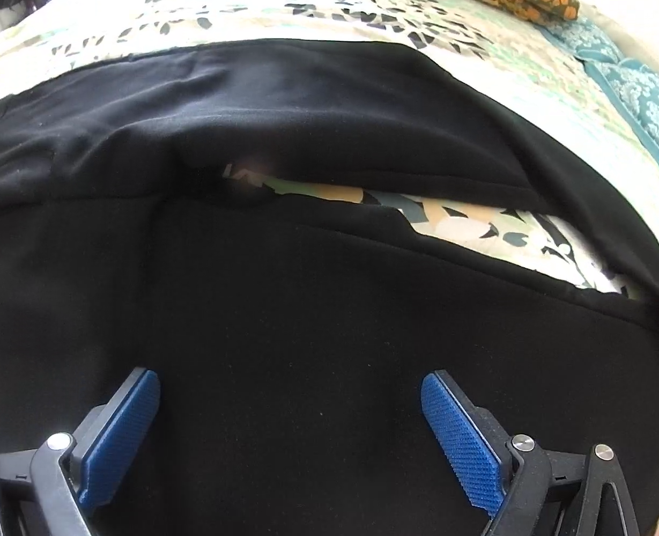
[request] Can you tell how far the spot at (77, 41) is from the camera? [inches] Use a full sentence.
[reply] From the viewpoint of this photo, the spot at (77, 41) is 9.9 inches away.
[request] How far away from the viewer does the spot at (454, 423) sit? [inches] Use a full sentence.
[reply] From where the picture was taken, the spot at (454, 423) is about 3.4 inches away.
[request] Quick one: the spot at (548, 283) or the spot at (233, 374), which is farther out from the camera? Use a full sentence.
[reply] Between the spot at (233, 374) and the spot at (548, 283), the greater distance from the camera belongs to the spot at (548, 283).
[request] Give the range difference of the spot at (469, 129) relative to the spot at (243, 393). [inches] Answer in a sentence.
[reply] The distance from the camera to the spot at (469, 129) minus the distance to the spot at (243, 393) comes out to 3.9 inches.
